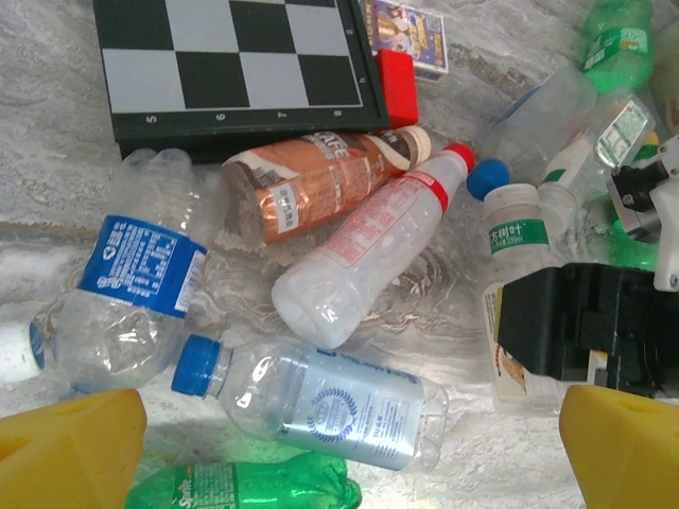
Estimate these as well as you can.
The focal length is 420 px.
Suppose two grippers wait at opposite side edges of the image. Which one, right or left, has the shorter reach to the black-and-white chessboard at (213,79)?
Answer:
left
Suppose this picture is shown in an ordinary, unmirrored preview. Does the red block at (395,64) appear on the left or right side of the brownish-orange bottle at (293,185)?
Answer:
right
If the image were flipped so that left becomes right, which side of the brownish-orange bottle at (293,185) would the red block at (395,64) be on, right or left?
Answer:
left
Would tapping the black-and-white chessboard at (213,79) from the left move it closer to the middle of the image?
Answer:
yes
